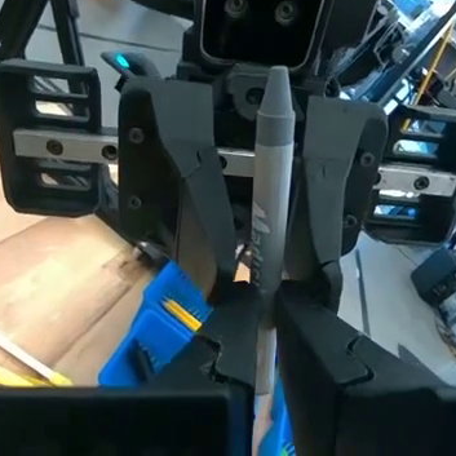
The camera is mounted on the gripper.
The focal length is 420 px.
Operator: From fingertips to the blue-grey stick, what's the distance? Round it.
Robot: 5 cm
